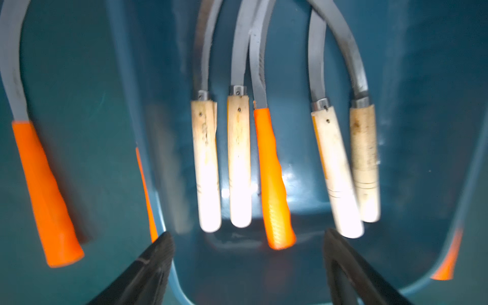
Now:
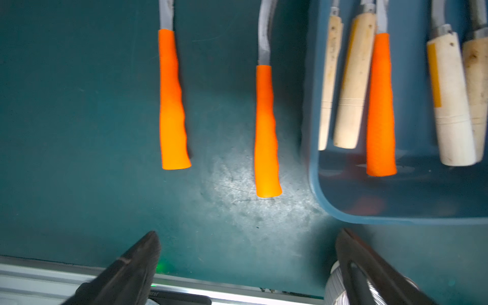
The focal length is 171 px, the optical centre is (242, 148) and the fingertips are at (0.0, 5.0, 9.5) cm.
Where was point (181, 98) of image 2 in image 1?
[58, 190]
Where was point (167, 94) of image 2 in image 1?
[38, 191]
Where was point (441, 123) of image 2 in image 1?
[330, 195]
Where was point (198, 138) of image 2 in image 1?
[90, 221]
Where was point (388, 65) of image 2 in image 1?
[272, 141]
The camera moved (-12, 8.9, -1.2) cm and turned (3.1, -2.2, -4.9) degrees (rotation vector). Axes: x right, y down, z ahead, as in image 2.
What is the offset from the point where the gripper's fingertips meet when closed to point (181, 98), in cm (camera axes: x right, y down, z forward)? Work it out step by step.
Same point in image 1: (58, 190)
Lens distortion: small
With the camera's turn undone = (58, 190) rotated by (-3.1, 2.2, 4.9) degrees = (66, 183)
Parallax in x = 66 - 181 = -115 px
Pixels from centre = 66 - 242 = -176 px
Depth = (focal length * move right - pixels from centre * move ahead) / parallax = (171 * (-12) - (-176) * (-1.2)) / (-115) = (-2052 - 211.2) / (-115) = -2263.2 / (-115) = 19.7 cm
Right of the camera: about -7.0 cm
Down from the camera: about -5.4 cm
From the fingertips = (right, down, depth) - fingertips = (-7.0, -5.4, 19.7) - (0.0, 5.0, 9.5) = (-7.0, -10.4, 10.2) cm
Is that point where the fingertips would close? no
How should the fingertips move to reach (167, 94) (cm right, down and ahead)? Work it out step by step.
Same point in image 1: (38, 191)
Lens distortion: small
With the camera's turn undone = (38, 191) rotated by (-3.1, 2.2, 4.9) degrees = (48, 182)
Parallax in x = 48 - 167 = -119 px
Pixels from centre = 48 - 242 = -194 px
Depth = (focal length * move right - pixels from centre * move ahead) / parallax = (171 * (-12) - (-194) * (-1.2)) / (-119) = (-2052 - 232.8) / (-119) = -2284.8 / (-119) = 19.2 cm
Right of the camera: about -8.4 cm
Down from the camera: about -5.7 cm
From the fingertips = (right, down, depth) - fingertips = (-8.4, -5.7, 19.2) - (0.0, 5.0, 9.5) = (-8.4, -10.7, 9.7) cm
Is that point where the fingertips would close? no
